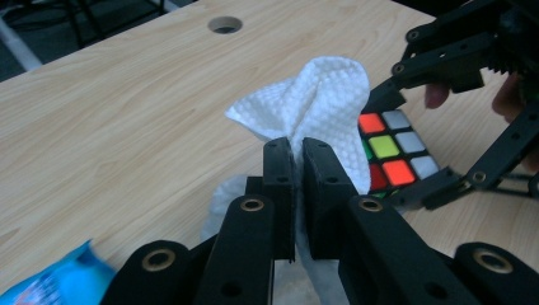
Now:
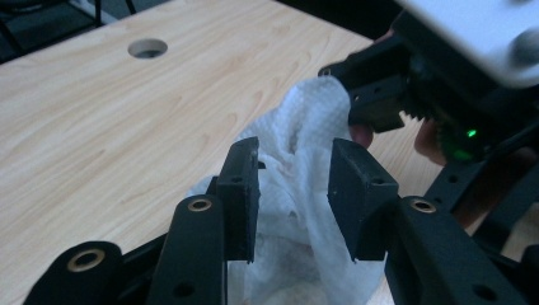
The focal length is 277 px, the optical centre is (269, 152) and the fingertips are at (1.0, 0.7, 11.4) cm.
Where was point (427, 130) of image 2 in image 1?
[509, 87]
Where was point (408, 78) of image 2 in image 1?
[496, 34]
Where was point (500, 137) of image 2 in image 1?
out of view
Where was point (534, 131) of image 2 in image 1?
out of view
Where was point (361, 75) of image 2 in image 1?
[447, 35]
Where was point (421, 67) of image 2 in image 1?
[510, 23]
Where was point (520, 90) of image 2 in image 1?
out of view
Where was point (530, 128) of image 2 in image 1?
out of view
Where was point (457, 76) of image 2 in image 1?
out of view
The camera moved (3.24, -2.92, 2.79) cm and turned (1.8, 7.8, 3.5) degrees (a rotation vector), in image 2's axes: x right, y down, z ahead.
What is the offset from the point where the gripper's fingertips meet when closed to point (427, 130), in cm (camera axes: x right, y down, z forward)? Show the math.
In image 1: (509, 87)
Lens distortion: small
With the camera's turn undone = (509, 87) rotated by (-1.8, -7.8, -3.5) degrees = (445, 90)
Shift in y = 90 - 130 = -40 px
Pixels from centre = 90 - 152 = -62 px
Depth = (focal length * move down - pixels from centre * move ahead) / shift = (277 * (-2.92) - (-62) * 2.79) / (-40) = (-808.84 - (-172.98)) / (-40) = -635.86 / (-40) = 15.9 cm
Right of the camera = (x - centre x) * depth / focal length = (427 - 269) * 15.9 / 277 = 9.1 cm
Down from the camera = (y - centre y) * depth / focal length = (130 - 152) * 15.9 / 277 = -1.3 cm
From the fingertips = (right, down, depth) - fingertips = (9.1, -1.3, 15.9) - (1.0, 0.7, 11.4) = (8.1, -2.0, 4.5) cm
Between the fingers? no
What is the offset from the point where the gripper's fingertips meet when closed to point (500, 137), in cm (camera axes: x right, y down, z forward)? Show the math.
In image 1: out of view, so can't triangulate
Estimated depth: about 10.2 cm
Right of the camera = (x - centre x) * depth / focal length = (500 - 269) * 10.2 / 277 = 8.5 cm
Down from the camera = (y - centre y) * depth / focal length = (137 - 152) * 10.2 / 277 = -0.6 cm
From the fingertips = (right, down, depth) - fingertips = (8.5, -0.6, 10.2) - (1.0, 0.7, 11.4) = (7.5, -1.3, -1.2) cm
Between the fingers? no
